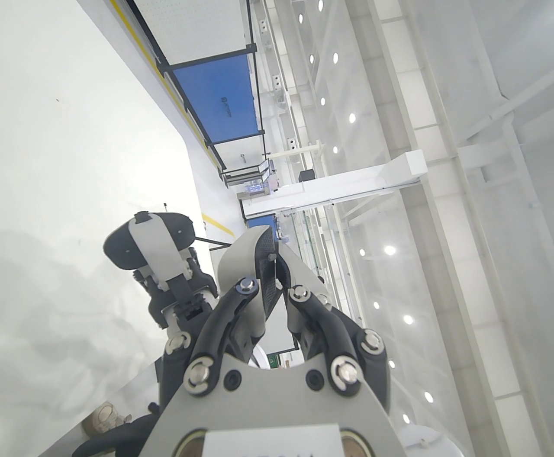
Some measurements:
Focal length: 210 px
Which is nearer to us in this shot, the point at (x=49, y=205) or the white table seen at (x=65, y=129)?
1. the white table seen at (x=65, y=129)
2. the point at (x=49, y=205)
2
Which is nearer to us in this shot, the point at (x=160, y=36) or the point at (x=55, y=255)?
1. the point at (x=160, y=36)
2. the point at (x=55, y=255)
2
Which is nearer to us in this shot, the point at (x=441, y=205) or the point at (x=394, y=211)?
1. the point at (x=441, y=205)
2. the point at (x=394, y=211)
1
Which is nearer to us in this shot, the point at (x=192, y=25) or the point at (x=225, y=140)?
1. the point at (x=192, y=25)
2. the point at (x=225, y=140)
1
How distant is the point at (x=225, y=140) from the white table seen at (x=65, y=129)?
1. 6.51 m
2. 3.16 m
2
